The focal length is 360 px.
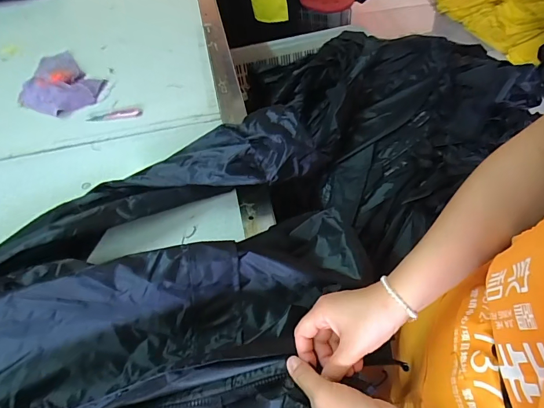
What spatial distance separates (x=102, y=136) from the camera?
0.723 m

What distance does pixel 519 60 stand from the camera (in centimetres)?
206.3

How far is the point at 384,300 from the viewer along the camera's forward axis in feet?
1.081

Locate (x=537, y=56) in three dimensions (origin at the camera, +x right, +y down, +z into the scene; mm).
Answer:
(1665, -925, 2046)

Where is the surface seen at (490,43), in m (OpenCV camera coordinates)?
(1.448, -1.062, 2.197)

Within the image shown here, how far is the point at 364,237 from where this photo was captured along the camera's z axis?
81.7cm

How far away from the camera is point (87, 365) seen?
45.0cm

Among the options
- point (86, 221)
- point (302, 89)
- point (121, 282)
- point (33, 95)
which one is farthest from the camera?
point (302, 89)

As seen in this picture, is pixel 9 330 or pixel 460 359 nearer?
pixel 460 359

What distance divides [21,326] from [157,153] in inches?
13.57

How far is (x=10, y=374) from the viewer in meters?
0.435

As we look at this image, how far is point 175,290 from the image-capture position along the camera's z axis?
0.443m

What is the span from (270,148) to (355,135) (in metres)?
0.451

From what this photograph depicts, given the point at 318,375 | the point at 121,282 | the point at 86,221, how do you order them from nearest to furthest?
the point at 318,375 → the point at 121,282 → the point at 86,221

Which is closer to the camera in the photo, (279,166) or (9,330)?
(9,330)

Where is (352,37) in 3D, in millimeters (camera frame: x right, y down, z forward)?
(243, -497, 1045)

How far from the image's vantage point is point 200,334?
18.35 inches

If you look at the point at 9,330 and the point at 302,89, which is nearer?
the point at 9,330

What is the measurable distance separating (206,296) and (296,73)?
80.2cm

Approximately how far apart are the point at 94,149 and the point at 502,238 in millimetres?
670

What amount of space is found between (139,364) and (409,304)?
1.054 feet

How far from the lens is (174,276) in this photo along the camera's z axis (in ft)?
1.446

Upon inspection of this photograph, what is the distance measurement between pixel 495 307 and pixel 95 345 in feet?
1.387
